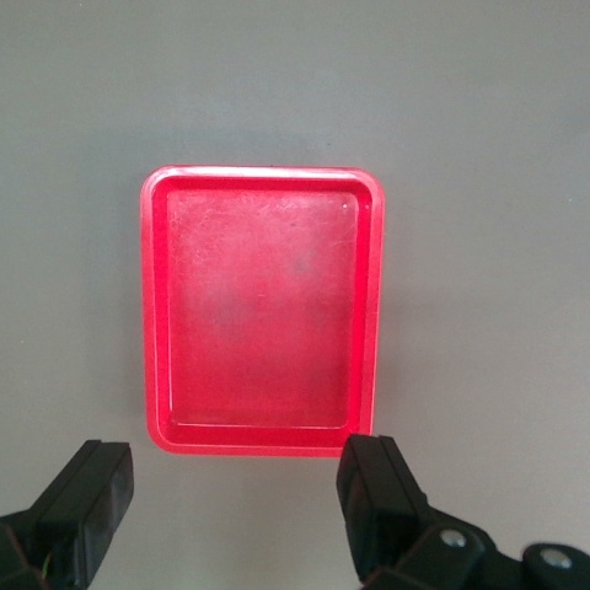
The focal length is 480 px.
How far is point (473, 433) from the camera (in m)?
0.584
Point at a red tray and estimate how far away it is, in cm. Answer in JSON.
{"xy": [262, 257], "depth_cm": 55.3}
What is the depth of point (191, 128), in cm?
53.0
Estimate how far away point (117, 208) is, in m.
0.547
